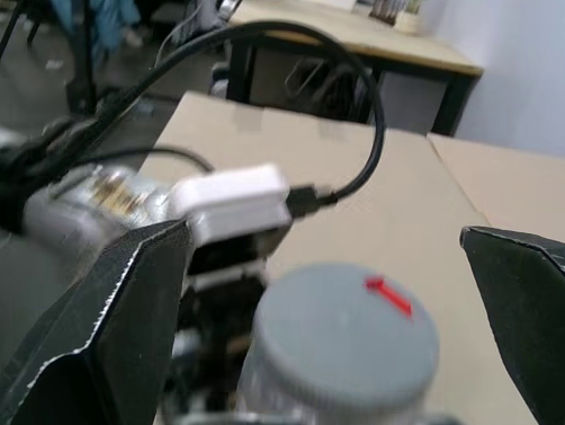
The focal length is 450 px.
Prompt: Range to the spot at (131, 276)?
Response: Roughly 2.8 in.

Prompt: From where this photo was taken, how far away is the spot at (136, 304)?
Response: That's 2.8 in.

Prompt: From where the camera is, is the spot at (136, 271) the more distant one compared to the spot at (91, 206)?
Response: no

Prompt: Less than 2 in from the camera: is that where the spot at (152, 382) is?
Response: no

Prompt: Which is farther from the spot the photo was taken from, the spot at (337, 325) or the spot at (137, 218)?
Response: The farther one is the spot at (137, 218).

Prompt: Judging from the image, how far is the spot at (337, 325) from the spot at (91, 206)?
Response: About 6.9 in apart.

Prompt: Can you measure the spot at (131, 276) to the spot at (136, 304)?
Response: Just about 0.2 in.

